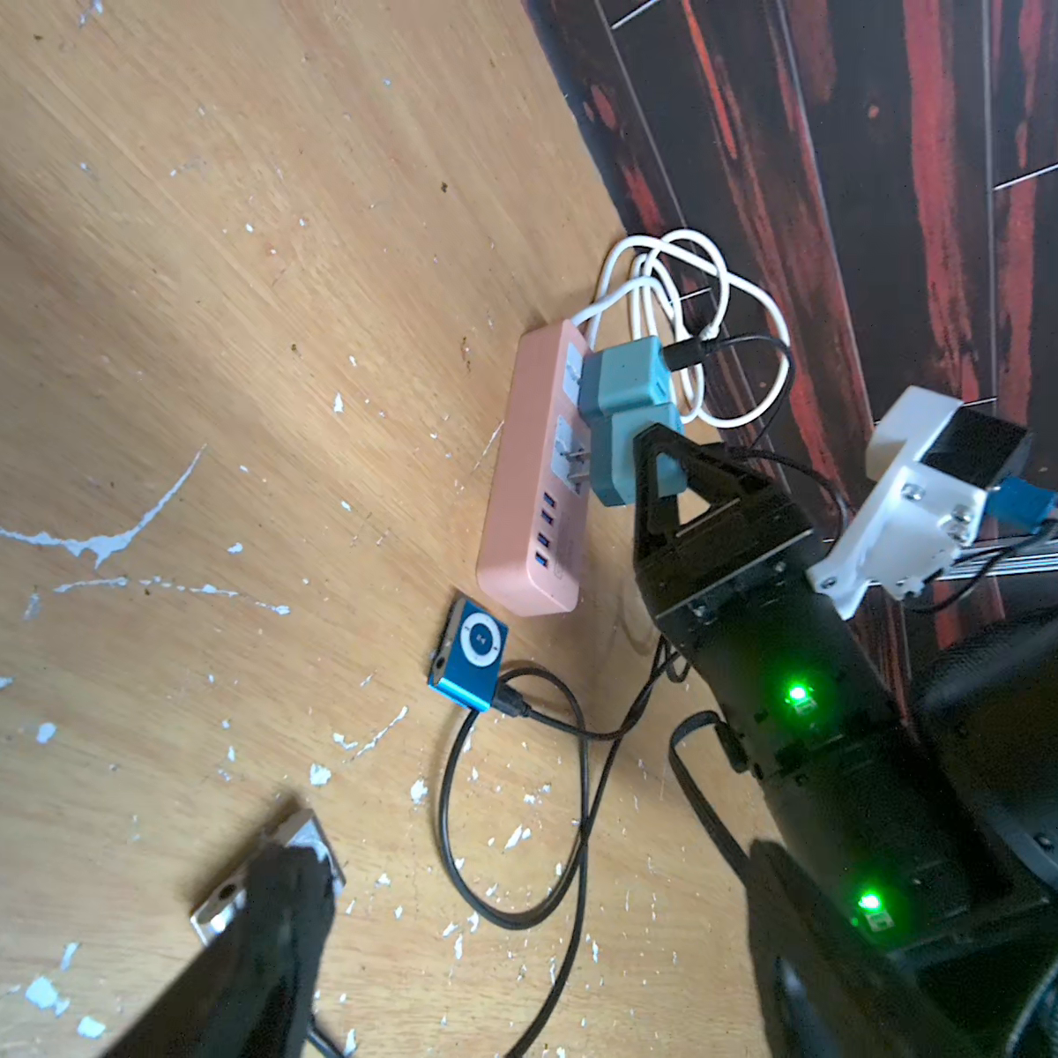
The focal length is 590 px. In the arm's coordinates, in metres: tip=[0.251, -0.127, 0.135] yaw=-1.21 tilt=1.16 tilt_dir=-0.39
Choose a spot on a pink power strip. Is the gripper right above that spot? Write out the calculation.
Pink power strip: at (529, 523)
Where the gripper would land: (132, 806)
Offset right in the image ≈ 0.151 m
Offset up in the image ≈ 0.105 m
Image right, in the arm's axes = (cos(yaw), sin(yaw)) = (cos(-1.21), sin(-1.21)) = (0.353, -0.936)
Image up, in the arm's axes = (-sin(yaw), cos(yaw)) = (0.936, 0.353)
Move = offset right × image right + offset up × image up = 0.151 × (0.353, -0.936) + 0.105 × (0.936, 0.353) = (0.152, -0.104) m
New position = tip + move = (0.251, -0.127) + (0.152, -0.104) = (0.403, -0.231) m
Distance to move = √(0.152² + (-0.104)²) = 0.184 m
Lined up (within 0.02 m)? 0.184 ≥ 0.02, so no
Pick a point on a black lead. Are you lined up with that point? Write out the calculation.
Black lead: at (515, 702)
Where the gripper would land: (132, 806)
Offset right in the image ≈ 0.168 m
Offset up in the image ≈ 0.025 m
Image right, in the arm's axes = (cos(yaw), sin(yaw)) = (cos(-1.21), sin(-1.21)) = (0.353, -0.936)
Image up, in the arm's axes = (-sin(yaw), cos(yaw)) = (0.936, 0.353)
Move = offset right × image right + offset up × image up = 0.168 × (0.353, -0.936) + 0.025 × (0.936, 0.353) = (0.083, -0.148) m
New position = tip + move = (0.251, -0.127) + (0.083, -0.148) = (0.334, -0.275) m
Distance to move = √(0.083² + (-0.148)²) = 0.170 m
Lined up (within 0.02 m)? 0.170 ≥ 0.02, so no
